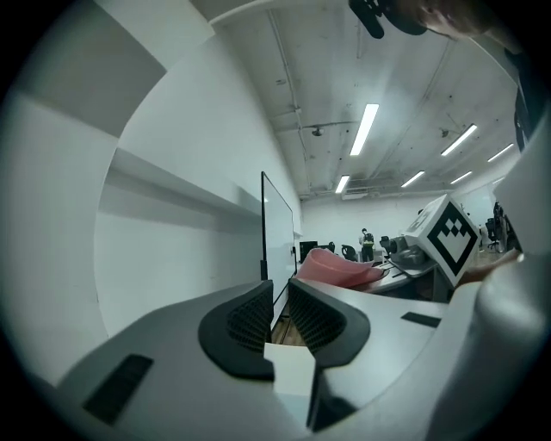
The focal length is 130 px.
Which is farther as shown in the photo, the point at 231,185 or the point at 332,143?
the point at 332,143

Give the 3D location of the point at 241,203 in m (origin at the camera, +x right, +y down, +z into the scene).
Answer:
(-0.229, -0.084, 0.800)

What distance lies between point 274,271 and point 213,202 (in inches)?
23.29

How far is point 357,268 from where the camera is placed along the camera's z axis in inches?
4.75

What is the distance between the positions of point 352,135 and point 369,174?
2426 millimetres

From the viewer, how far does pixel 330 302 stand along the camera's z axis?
0.07 meters

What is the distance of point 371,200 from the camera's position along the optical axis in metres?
4.89

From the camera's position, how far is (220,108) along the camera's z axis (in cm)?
61.0

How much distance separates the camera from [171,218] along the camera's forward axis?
0.47 m

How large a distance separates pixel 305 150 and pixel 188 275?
2895 millimetres

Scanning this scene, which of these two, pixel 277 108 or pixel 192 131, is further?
pixel 277 108

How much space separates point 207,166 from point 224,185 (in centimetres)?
13.7

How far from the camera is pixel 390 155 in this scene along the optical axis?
283.6cm

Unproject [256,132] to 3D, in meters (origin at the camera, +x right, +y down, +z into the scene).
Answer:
(-0.223, -0.884, 1.197)

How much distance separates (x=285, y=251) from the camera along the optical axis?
4.073 ft

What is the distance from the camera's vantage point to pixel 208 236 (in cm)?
69.2

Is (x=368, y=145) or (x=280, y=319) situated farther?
(x=368, y=145)

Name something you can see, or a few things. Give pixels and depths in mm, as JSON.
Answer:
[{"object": "pink cloth", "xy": [336, 270], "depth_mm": 115}]
